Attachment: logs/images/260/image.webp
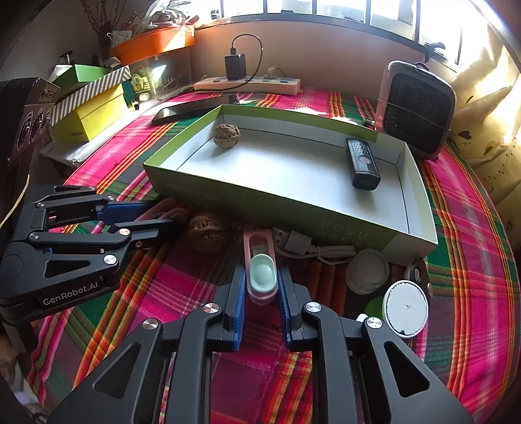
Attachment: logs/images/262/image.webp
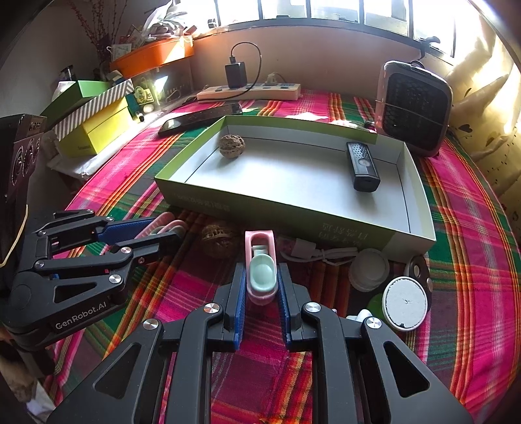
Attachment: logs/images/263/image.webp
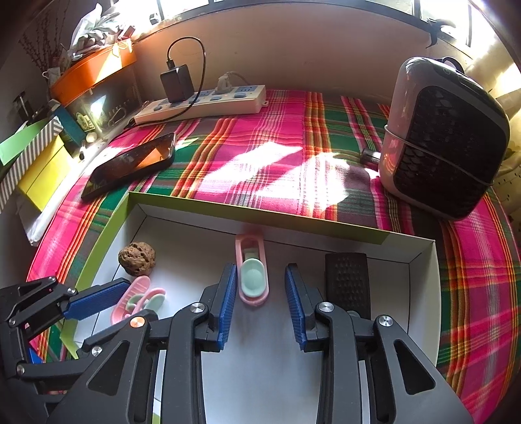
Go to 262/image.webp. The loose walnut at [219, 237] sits 14 cm from the camera.
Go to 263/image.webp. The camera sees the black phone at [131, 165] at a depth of 22 cm.
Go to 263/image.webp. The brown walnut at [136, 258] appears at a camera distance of 12 cm.
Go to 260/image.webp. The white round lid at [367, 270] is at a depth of 11 cm.
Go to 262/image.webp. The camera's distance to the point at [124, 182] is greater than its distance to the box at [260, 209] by 10 cm.
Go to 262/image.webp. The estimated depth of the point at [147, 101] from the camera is 47 cm.
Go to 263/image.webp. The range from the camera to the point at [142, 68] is 35 cm.
